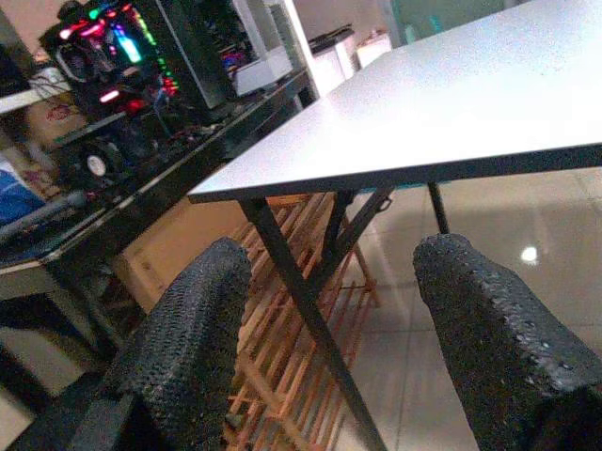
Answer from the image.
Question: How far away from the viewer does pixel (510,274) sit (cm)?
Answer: I'd estimate 7.5cm.

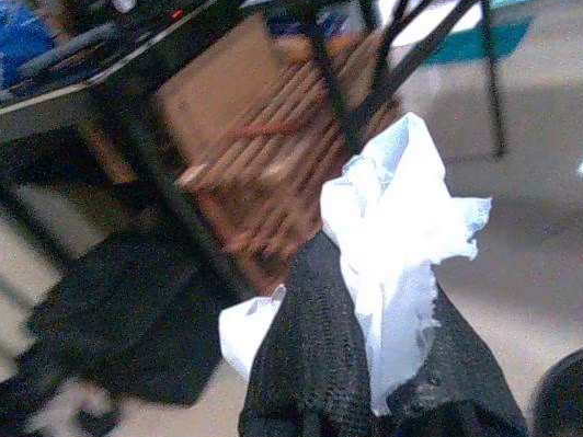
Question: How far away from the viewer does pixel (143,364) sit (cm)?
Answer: I'd estimate 92.0cm.

